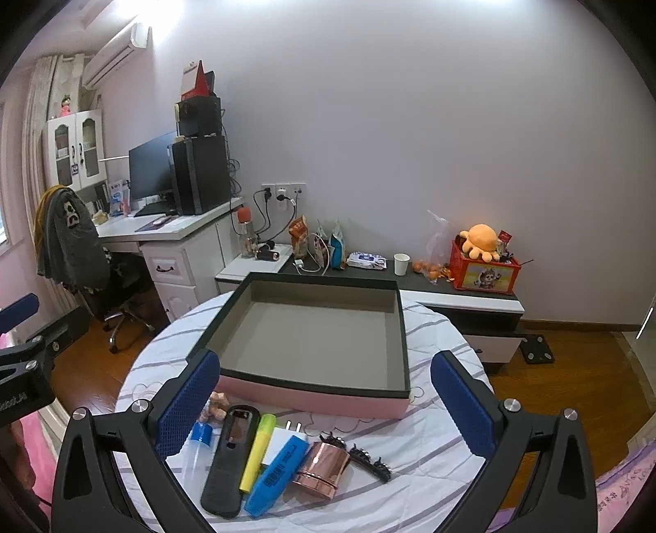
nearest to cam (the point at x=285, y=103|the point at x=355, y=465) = point at x=355, y=465
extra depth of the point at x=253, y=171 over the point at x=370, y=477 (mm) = 1047
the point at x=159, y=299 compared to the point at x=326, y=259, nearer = point at x=326, y=259
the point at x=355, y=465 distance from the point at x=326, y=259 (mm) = 1051
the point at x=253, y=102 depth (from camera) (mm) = 1048
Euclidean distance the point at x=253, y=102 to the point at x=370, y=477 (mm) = 1483
